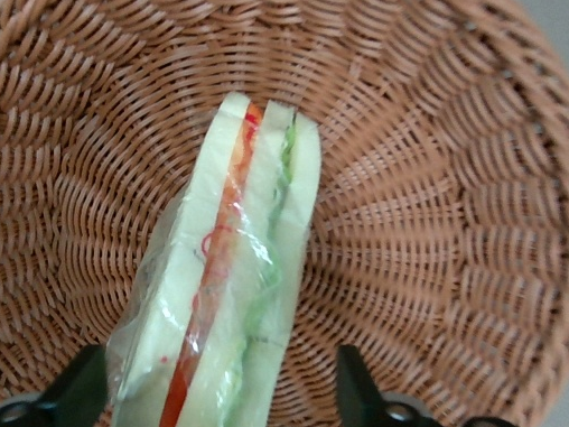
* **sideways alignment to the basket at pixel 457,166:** 108mm right
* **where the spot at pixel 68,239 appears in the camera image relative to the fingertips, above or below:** above
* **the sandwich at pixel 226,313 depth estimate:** 136mm
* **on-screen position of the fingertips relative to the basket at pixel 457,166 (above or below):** below
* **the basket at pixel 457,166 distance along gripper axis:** 55mm
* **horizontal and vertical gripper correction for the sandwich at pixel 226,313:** 2mm right, 26mm up
